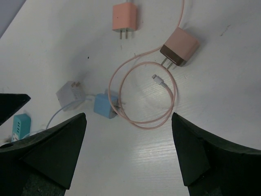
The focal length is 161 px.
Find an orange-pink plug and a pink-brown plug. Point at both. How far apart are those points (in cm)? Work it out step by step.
Orange-pink plug: at (124, 18), depth ~ 27.8 cm
Pink-brown plug: at (179, 48), depth ~ 23.6 cm
Difference in the image plane ~ 10.6 cm
Depth difference = 27.8 - 23.6 = 4.2 cm
Total distance = sqrt(difference in the image plane**2 + depth difference**2) = sqrt(10.6**2 + 4.2**2) = 11.4 cm
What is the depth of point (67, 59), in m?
0.40
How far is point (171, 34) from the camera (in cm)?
24.2
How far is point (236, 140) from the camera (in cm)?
23.3
